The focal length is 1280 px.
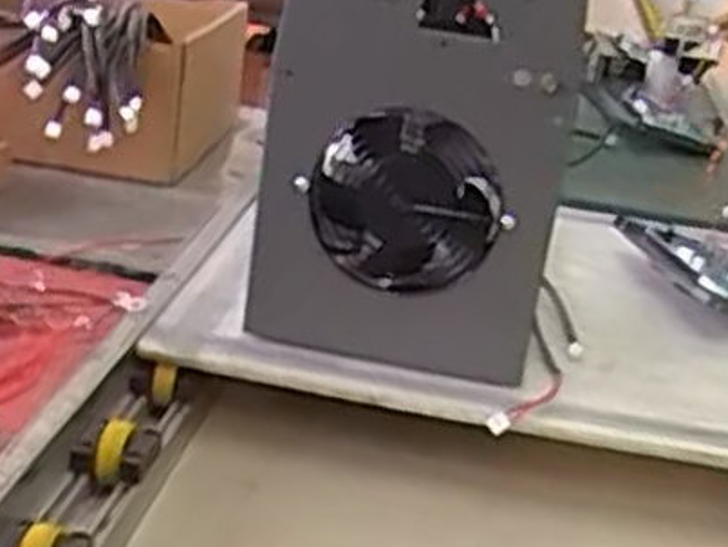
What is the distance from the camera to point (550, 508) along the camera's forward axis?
103.3 cm

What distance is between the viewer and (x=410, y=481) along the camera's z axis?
1.052 m

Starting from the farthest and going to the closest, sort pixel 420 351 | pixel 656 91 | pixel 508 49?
pixel 656 91 > pixel 420 351 > pixel 508 49

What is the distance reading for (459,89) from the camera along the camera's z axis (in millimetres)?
953

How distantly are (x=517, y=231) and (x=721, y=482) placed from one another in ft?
0.897

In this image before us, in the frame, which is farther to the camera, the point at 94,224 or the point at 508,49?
the point at 94,224

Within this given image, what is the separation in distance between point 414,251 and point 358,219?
0.053m

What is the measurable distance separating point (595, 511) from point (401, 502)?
0.156 metres

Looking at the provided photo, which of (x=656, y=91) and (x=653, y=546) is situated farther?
(x=656, y=91)

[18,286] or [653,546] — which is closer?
[653,546]

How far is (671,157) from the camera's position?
5.903ft

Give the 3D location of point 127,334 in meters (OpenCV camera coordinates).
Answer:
(-0.195, 0.051, 1.051)

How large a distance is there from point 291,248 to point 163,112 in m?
0.381

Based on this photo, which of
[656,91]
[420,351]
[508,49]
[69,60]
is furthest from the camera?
[656,91]

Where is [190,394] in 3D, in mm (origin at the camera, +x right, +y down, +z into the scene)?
(-141, 98, 1038)

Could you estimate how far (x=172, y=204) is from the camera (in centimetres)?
136.9

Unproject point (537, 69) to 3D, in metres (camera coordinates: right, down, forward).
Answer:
(0.126, -0.149, 0.936)

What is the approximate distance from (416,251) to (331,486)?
19.9cm

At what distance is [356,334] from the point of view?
1.063m

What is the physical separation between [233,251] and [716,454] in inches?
16.82

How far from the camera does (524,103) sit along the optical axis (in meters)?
0.941

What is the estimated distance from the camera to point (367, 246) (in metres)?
1.031

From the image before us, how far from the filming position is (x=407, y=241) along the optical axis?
1.010 metres
